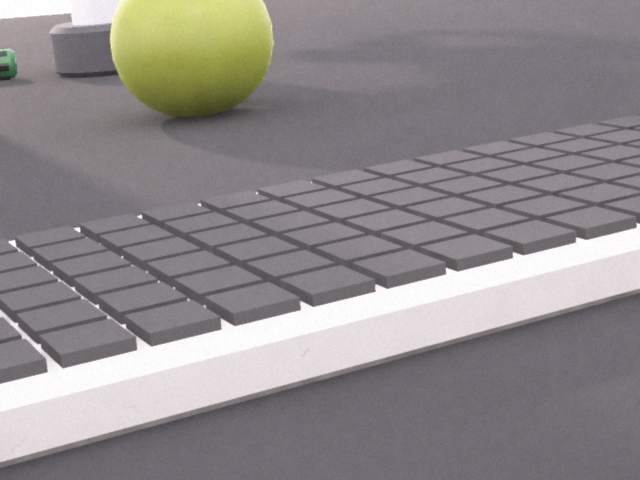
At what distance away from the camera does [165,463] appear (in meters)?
0.240

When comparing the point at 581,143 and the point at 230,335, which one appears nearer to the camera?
the point at 230,335

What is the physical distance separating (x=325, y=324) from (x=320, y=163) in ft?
0.794

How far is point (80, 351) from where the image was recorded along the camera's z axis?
25.7 centimetres

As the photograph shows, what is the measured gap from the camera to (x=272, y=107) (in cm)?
66.7

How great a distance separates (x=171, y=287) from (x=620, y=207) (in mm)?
119

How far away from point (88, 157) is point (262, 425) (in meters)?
0.338

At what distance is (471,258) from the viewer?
0.297m

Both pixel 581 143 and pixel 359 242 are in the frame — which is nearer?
pixel 359 242

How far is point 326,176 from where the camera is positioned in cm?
40.0

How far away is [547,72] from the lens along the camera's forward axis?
701 millimetres

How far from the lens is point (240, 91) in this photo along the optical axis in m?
0.639

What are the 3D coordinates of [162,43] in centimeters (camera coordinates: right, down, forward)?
(-7.6, -9.5, 61.6)

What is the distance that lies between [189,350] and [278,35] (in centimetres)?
81.5

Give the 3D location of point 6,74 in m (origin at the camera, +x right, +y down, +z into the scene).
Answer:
(-0.223, -0.118, 0.904)

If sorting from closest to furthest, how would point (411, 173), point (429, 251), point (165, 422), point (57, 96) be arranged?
point (165, 422)
point (429, 251)
point (411, 173)
point (57, 96)

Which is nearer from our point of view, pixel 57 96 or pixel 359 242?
pixel 359 242

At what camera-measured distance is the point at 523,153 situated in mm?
407

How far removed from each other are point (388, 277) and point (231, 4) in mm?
362

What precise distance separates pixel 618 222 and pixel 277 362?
10.1 cm

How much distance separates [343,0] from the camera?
137.3cm

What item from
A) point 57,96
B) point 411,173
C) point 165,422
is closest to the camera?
point 165,422

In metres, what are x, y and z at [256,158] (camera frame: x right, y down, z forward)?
(-0.027, -0.034, 0.532)
